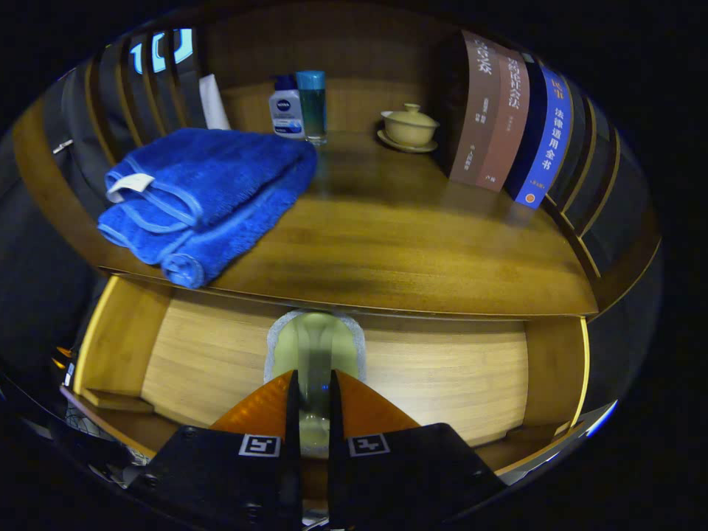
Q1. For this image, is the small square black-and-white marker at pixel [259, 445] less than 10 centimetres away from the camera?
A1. yes

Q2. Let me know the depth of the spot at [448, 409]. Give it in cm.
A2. around 19.8 centimetres

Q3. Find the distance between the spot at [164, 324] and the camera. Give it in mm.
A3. around 231 millimetres

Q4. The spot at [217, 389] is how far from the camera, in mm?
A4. around 195 millimetres

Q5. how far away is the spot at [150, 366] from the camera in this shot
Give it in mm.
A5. around 193 millimetres

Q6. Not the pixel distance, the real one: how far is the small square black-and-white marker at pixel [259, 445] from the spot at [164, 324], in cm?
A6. around 28.1 centimetres

